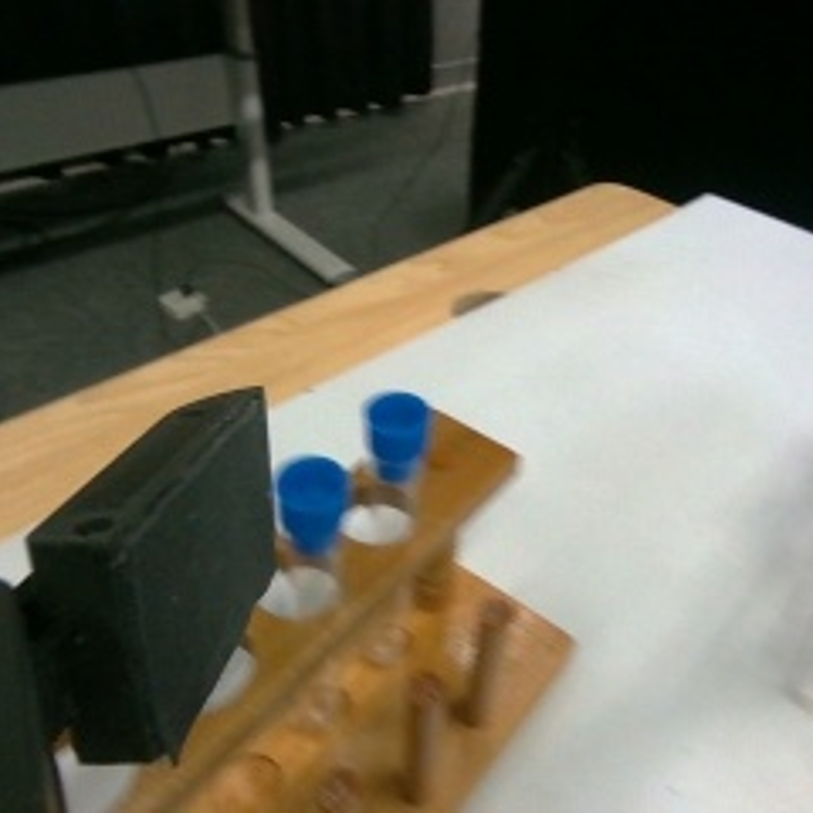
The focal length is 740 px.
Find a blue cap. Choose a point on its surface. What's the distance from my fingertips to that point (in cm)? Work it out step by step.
Where the fingertips would meet: pixel (551, 449), depth: about 11.2 cm
Blue cap: pixel (313, 482), depth: about 16.1 cm
Ahead = object depth - fingertip depth = 16.1 - 11.2 = 4.9 cm
Right of the fingertips: about -4.7 cm
Down from the fingertips: about 1.0 cm
Distance = sqrt(ahead^2 + right^2 + down^2) = sqrt(4.9^2 + (-4.7)^2 + 1.0^2) = 6.9 cm
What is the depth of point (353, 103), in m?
2.330
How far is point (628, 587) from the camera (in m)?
0.296
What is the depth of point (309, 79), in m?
2.180
